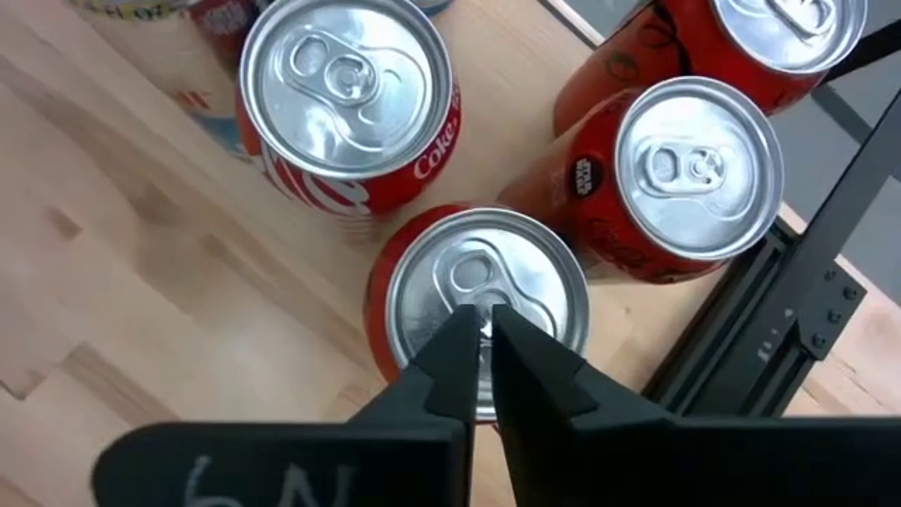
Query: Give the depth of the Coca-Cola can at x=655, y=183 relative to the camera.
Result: 124 mm
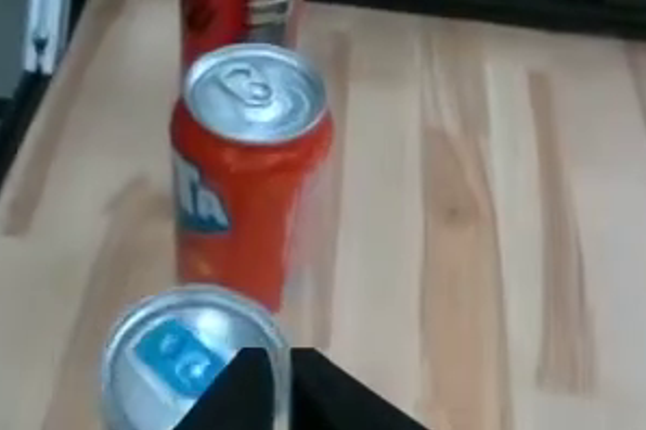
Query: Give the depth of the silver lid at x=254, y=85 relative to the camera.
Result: 269 mm
